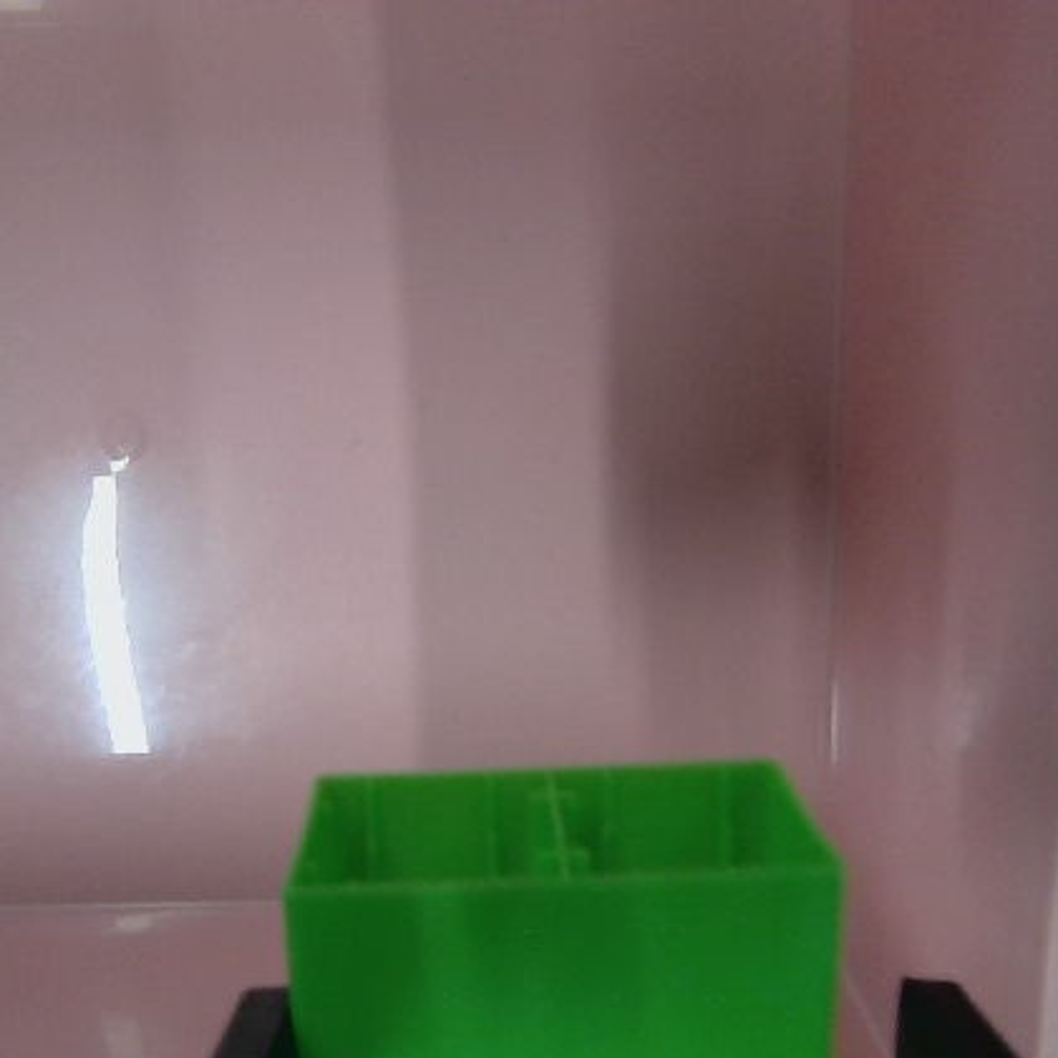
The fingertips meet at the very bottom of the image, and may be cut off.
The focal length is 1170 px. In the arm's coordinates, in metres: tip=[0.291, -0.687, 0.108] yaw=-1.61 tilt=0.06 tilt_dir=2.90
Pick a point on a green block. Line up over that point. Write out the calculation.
Green block: at (550, 958)
Spot straight below the gripper: (595, 1026)
Error right in the image ≈ -0.007 m
Error up in the image ≈ 0.020 m
Image right, in the arm's axes = (cos(yaw), sin(yaw)) = (cos(-1.61), sin(-1.61)) = (-0.039, -0.999)
Image up, in the arm's axes = (-sin(yaw), cos(yaw)) = (0.999, -0.039)
Move = error right · image right + error up · image up = -0.007 · (-0.039, -0.999) + 0.020 · (0.999, -0.039) = (0.020, 0.006) m
New position = tip + move = (0.291, -0.687) + (0.020, 0.006) = (0.311, -0.681) m
Length of the move = √(0.020² + 0.006²) = 0.021 m
Lined up before the move (within 0.02 m)? 0.021 ≥ 0.02, so no
